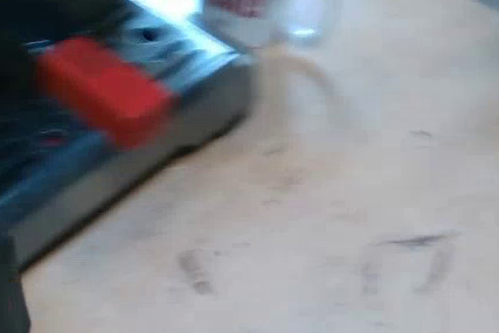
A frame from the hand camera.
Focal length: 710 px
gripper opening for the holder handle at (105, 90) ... 0.027 m
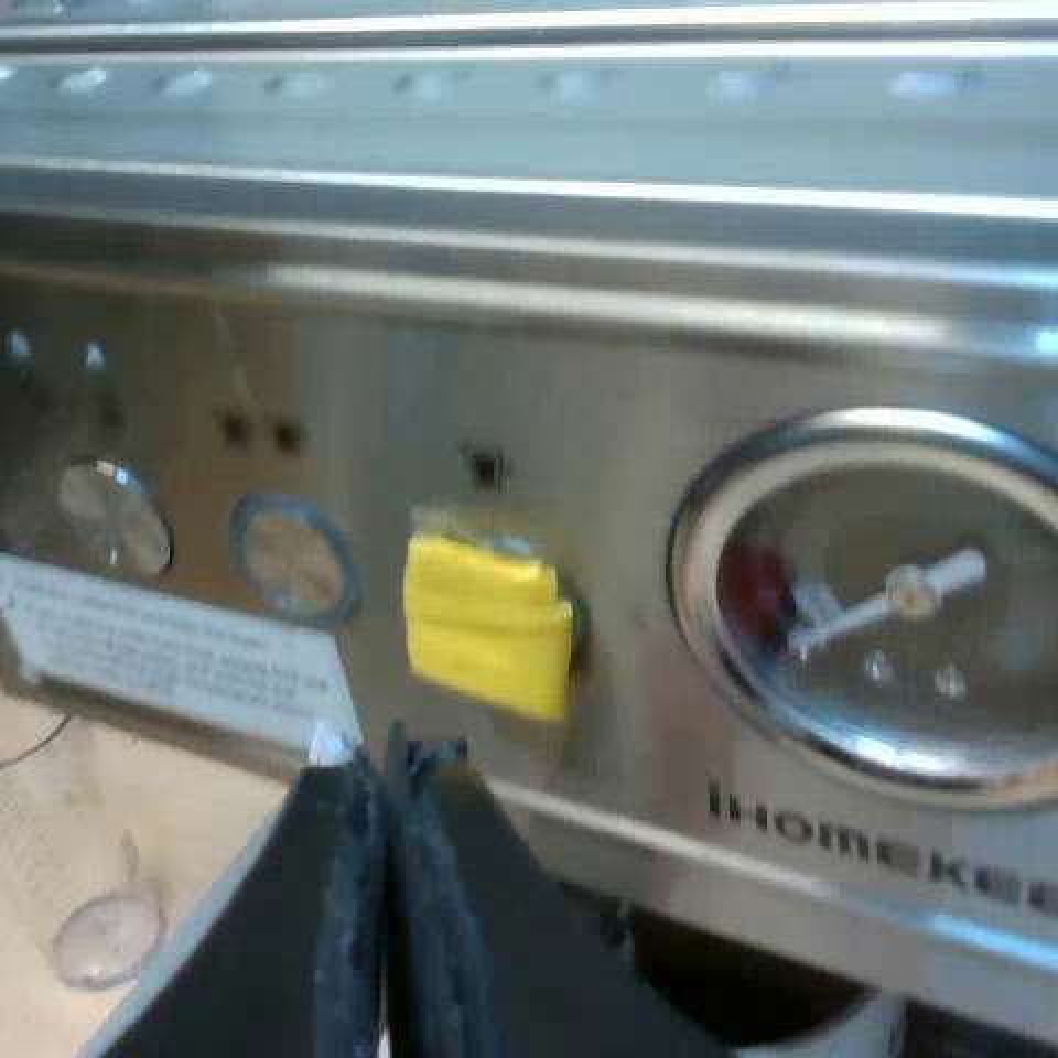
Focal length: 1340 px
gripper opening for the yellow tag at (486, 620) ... 0.021 m
